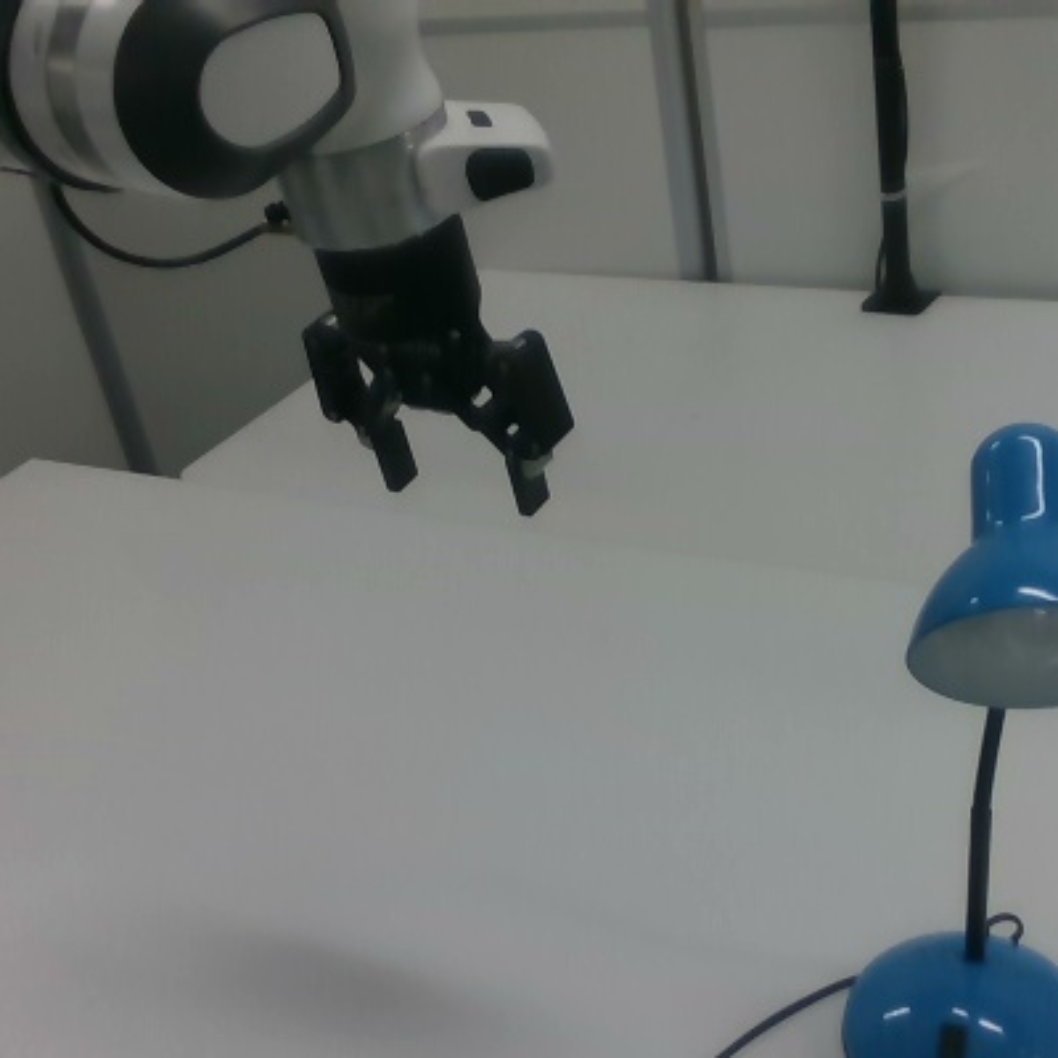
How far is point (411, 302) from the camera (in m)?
0.787
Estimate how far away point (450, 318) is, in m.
0.802
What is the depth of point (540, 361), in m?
0.817
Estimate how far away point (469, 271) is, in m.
0.808
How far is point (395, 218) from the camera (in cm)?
75.5
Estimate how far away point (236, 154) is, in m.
0.661
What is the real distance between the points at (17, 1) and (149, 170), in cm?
9.9
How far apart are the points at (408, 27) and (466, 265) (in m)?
0.120
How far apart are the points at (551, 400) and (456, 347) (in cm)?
5.6
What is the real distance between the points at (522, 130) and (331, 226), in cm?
10.2
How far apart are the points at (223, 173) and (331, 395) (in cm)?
22.6
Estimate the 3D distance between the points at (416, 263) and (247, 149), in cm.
12.8
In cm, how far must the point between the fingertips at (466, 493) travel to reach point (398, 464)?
4.5
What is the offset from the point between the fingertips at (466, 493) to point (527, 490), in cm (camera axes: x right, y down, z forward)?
3.7, 0.2, -3.7
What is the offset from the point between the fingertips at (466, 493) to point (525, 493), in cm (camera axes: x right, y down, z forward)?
3.6, 0.3, -3.8
